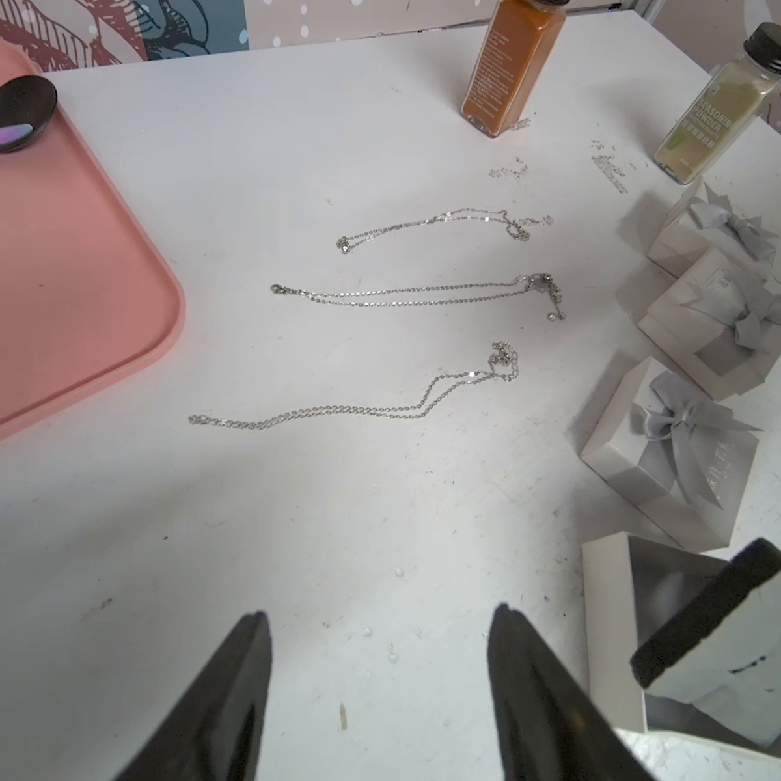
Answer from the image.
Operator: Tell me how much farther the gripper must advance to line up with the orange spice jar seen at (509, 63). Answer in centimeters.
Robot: 33.7 cm
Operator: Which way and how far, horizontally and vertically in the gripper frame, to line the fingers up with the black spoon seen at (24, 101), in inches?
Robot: left: 8.4 in, then up: 4.3 in
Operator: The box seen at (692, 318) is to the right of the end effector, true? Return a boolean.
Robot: true
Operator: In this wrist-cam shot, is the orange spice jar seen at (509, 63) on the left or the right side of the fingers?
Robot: right
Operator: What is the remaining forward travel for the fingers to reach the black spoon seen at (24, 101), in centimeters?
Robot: 24.4 cm
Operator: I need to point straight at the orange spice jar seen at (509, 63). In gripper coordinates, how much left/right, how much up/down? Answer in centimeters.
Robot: right: 9.9 cm, then up: 14.0 cm
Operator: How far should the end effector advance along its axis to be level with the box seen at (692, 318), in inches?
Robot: 8.0 in
